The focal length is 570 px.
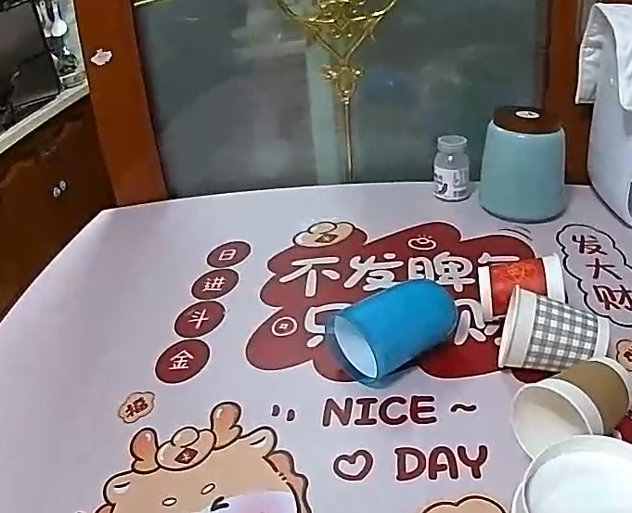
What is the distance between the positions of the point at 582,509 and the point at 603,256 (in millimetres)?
531

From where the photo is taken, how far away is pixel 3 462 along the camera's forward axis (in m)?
0.463

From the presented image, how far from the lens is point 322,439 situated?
436 millimetres

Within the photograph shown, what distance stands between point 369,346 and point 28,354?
0.416 meters

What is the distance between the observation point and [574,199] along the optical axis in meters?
0.770

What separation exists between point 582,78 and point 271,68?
17.74 inches

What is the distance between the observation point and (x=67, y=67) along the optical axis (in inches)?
89.80

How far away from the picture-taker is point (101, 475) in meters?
0.434

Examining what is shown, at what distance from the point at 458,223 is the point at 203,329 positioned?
35.2cm

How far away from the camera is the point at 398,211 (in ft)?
2.534

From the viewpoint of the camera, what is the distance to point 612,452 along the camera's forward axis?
0.620 feet

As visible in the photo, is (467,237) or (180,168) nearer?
(467,237)

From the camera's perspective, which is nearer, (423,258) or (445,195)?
(423,258)

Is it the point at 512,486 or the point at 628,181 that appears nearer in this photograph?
the point at 512,486

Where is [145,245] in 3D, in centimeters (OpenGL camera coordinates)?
(-24.2, 2.5, -79.0)

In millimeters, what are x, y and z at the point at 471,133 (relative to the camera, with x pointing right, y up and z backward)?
(235, 202, -868)

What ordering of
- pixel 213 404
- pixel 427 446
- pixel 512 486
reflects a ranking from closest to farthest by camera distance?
pixel 512 486, pixel 427 446, pixel 213 404

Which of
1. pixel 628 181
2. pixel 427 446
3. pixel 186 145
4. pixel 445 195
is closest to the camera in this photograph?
pixel 427 446

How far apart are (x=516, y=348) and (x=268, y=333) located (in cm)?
24.6

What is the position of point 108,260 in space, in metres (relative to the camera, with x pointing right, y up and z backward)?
(-0.293, 0.008, -0.773)

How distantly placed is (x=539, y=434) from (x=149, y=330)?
0.416m

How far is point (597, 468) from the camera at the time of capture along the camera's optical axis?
186mm

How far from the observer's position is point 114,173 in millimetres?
921
